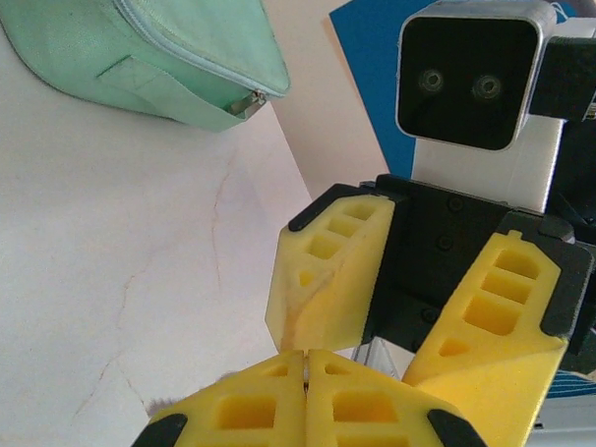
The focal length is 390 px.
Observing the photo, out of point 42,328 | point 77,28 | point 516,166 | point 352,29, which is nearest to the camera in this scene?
point 516,166

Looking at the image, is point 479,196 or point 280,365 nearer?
point 280,365

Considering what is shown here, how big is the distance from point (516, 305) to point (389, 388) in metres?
0.045

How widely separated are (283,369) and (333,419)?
0.070 ft

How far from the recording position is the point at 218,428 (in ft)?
0.203

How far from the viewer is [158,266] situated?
29.8 centimetres

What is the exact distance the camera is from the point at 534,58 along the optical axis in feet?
0.366

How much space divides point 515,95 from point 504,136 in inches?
0.51

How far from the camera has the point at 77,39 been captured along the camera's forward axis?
0.237 metres

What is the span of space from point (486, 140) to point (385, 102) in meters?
0.529

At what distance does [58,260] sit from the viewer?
0.229 meters

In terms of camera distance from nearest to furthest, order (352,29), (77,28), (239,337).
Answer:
(77,28)
(239,337)
(352,29)

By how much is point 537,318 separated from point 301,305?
5.6cm

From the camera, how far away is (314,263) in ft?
0.370

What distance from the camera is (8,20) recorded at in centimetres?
24.1

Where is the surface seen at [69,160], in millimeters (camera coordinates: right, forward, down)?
(-153, 257, -42)

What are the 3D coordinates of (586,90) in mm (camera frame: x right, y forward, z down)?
(85, 112, -39)

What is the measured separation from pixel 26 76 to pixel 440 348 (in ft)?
0.958

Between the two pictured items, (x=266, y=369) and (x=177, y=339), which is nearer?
(x=266, y=369)

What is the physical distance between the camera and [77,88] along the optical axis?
0.880ft

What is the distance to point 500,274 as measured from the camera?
10.4cm

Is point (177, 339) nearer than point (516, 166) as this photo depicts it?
No

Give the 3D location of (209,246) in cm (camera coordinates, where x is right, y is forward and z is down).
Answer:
(-8.2, 36.3, 2.1)
